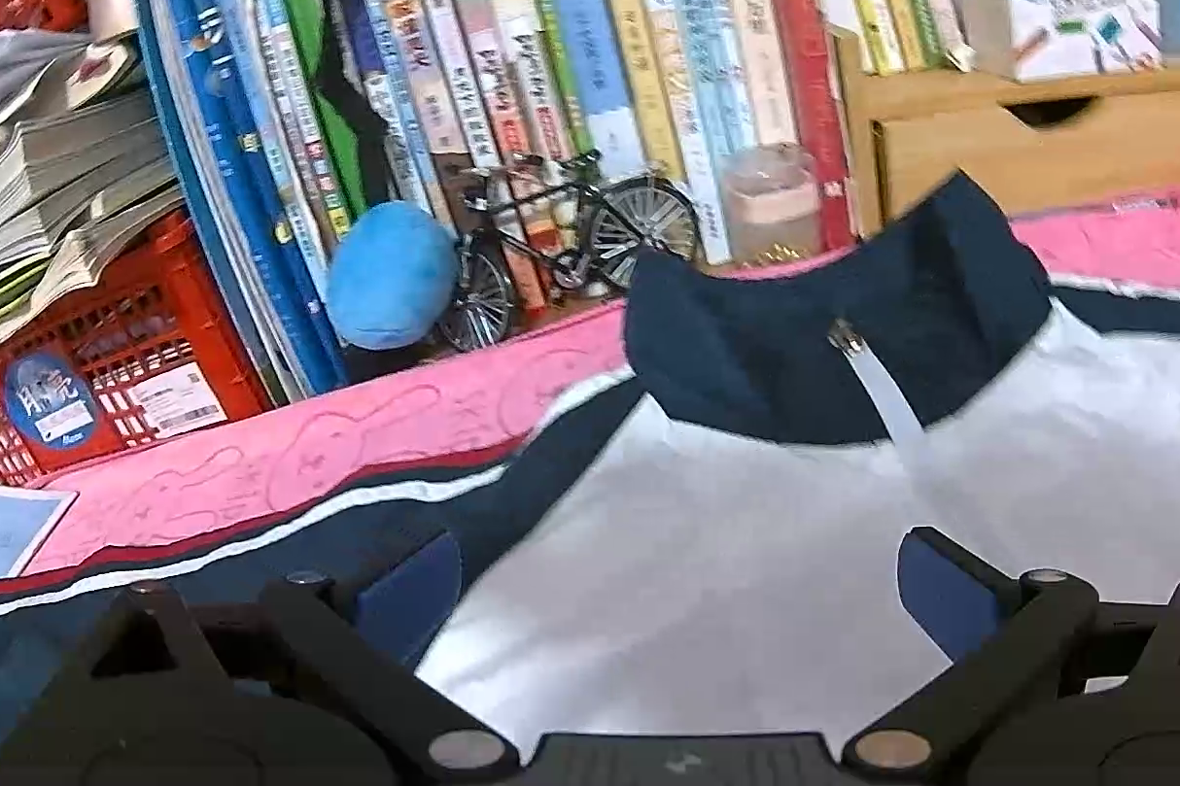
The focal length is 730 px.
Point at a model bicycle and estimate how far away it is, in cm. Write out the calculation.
Pixel: (628, 217)
Edges: (523, 160), (575, 290)
Span in the image = √((575 - 523)² + (290 - 160)²) = 140 px
Physical span ≈ 7.9 cm
Depth = focal length · physical span / span in the image = 730 · 7.9 / 140 = 41.2 cm
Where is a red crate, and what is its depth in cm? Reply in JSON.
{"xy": [104, 370], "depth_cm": 34.8}
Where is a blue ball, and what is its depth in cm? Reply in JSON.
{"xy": [396, 265], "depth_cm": 33.4}
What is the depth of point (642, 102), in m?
0.391
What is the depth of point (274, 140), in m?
0.322
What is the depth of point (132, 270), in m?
0.315
